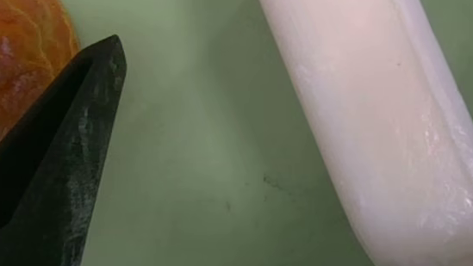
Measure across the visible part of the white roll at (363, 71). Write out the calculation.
Actual size ≈ 2.7 cm
Edge pixels: (299, 99), (436, 40)
Size in pixels = sqrt((436 - 299)^2 + (99 - 40)^2) = 149 px
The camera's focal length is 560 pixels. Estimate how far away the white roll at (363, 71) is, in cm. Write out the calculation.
Depth = focal length * actual size / size in pixels = 560 * 2.7 / 149 = 10.1 cm
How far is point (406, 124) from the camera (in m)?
0.095
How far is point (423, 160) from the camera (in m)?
0.095
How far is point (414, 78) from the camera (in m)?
0.097
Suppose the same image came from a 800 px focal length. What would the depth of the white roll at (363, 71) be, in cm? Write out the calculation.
Depth = focal length * actual size / size in pixels = 800 * 2.7 / 149 = 14.5 cm
